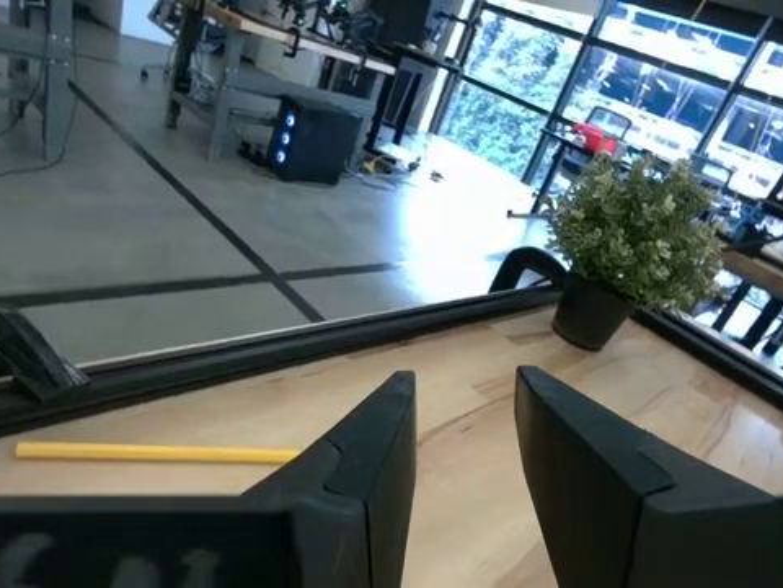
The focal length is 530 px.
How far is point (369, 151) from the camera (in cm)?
390.0
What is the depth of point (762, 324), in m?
2.759
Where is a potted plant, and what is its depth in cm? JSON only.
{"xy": [632, 239], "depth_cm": 52.1}
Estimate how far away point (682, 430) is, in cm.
52.2
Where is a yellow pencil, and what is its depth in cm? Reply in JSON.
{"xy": [30, 449], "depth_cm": 25.1}
